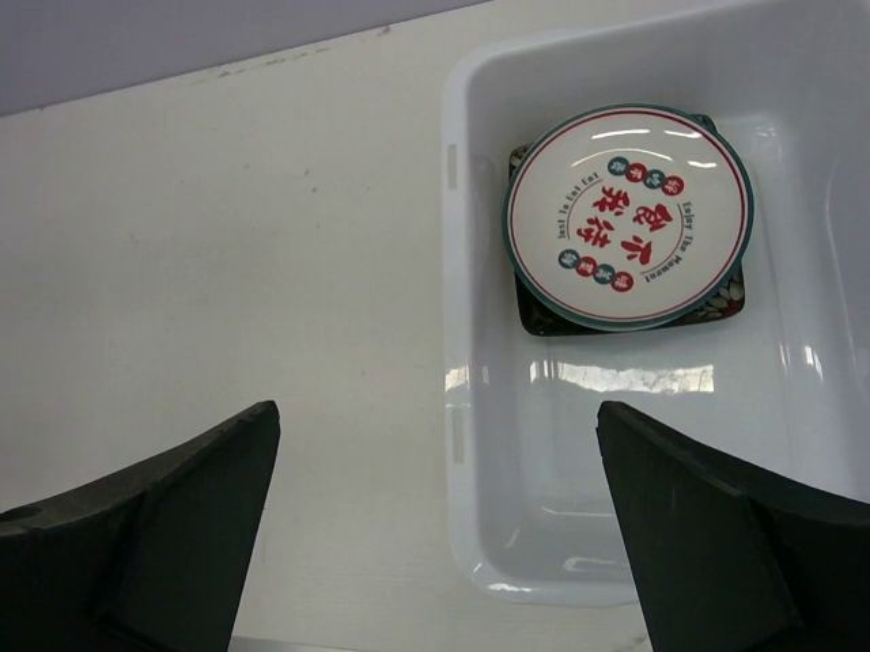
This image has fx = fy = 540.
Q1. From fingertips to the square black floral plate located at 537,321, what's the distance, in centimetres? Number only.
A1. 34.7

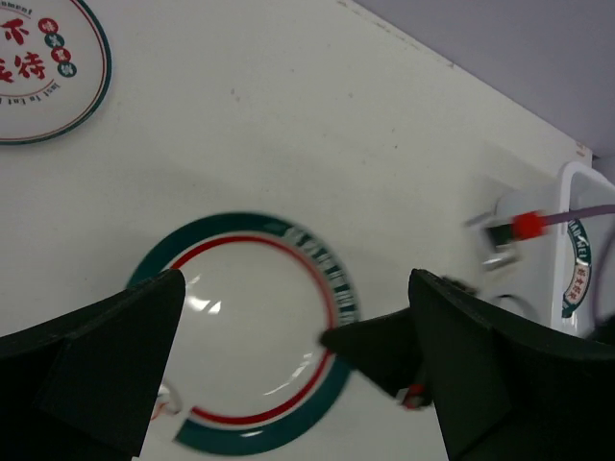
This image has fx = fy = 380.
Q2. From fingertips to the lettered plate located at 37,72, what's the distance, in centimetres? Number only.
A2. 41.9

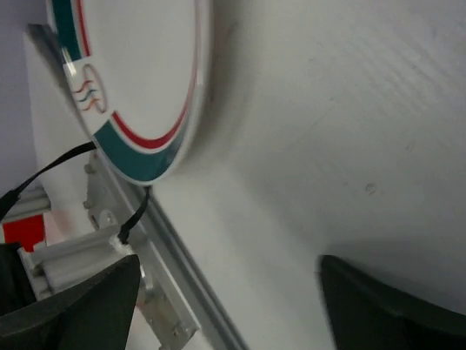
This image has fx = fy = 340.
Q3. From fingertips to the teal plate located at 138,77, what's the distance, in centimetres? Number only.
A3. 14.5

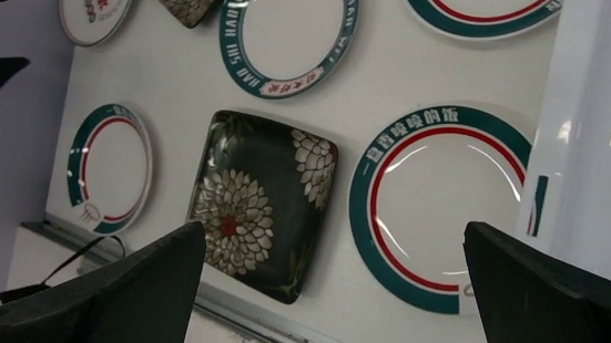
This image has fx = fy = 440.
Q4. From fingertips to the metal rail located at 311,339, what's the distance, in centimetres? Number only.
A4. 38.5

